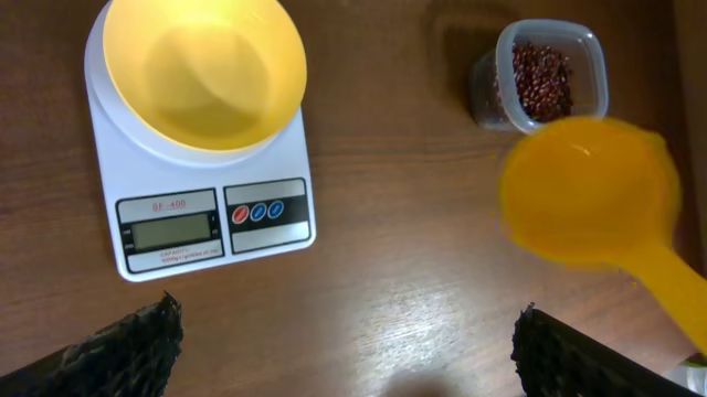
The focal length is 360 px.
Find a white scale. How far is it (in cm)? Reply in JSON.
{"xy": [167, 204], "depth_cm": 26.6}
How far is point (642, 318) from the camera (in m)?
0.558
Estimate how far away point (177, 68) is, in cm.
25.4
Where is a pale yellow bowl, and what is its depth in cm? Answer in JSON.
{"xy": [204, 68], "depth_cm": 26.2}
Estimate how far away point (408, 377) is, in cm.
37.4
